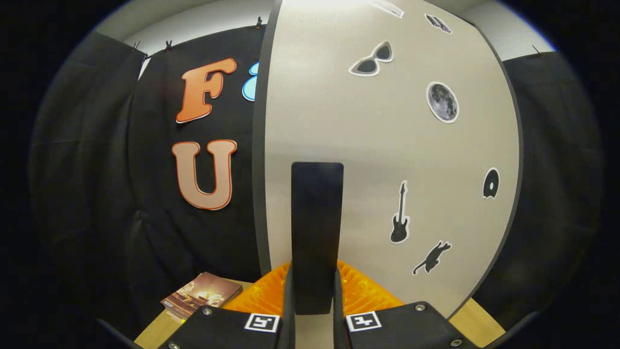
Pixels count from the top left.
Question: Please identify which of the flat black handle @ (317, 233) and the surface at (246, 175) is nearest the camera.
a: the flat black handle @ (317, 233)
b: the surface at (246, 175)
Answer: a

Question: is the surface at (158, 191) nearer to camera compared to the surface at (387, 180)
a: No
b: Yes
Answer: a

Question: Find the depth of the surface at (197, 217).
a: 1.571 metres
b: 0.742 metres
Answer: b

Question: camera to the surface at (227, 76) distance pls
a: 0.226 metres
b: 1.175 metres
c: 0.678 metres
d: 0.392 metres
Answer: c

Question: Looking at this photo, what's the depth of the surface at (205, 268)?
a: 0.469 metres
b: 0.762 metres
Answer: b

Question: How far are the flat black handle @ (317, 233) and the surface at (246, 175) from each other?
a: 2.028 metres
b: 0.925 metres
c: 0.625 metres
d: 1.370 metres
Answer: c

